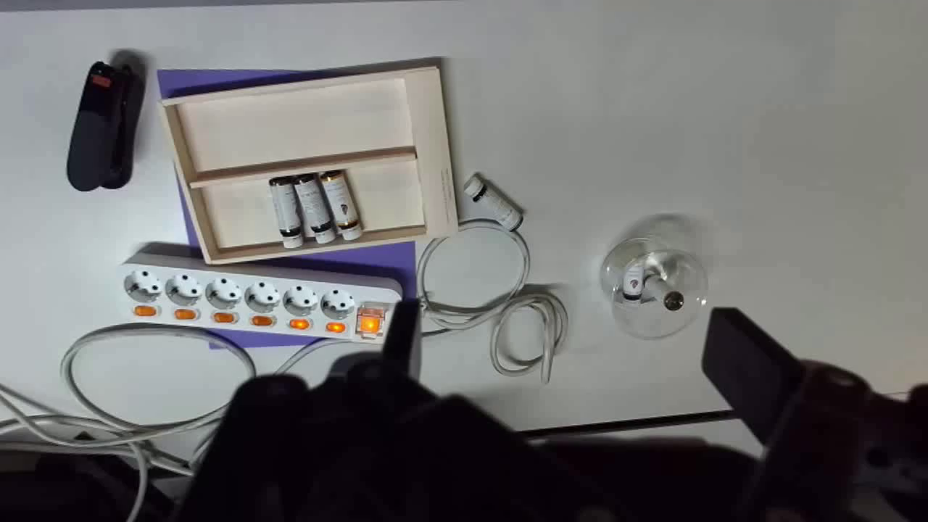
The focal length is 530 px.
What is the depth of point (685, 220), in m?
0.682
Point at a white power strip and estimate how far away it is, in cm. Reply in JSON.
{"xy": [272, 299], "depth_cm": 62.4}
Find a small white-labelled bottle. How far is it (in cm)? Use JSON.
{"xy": [481, 191], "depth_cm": 61.8}
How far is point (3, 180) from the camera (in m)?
0.562
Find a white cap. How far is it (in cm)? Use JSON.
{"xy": [349, 234], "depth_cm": 61.0}
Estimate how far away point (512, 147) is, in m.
0.619
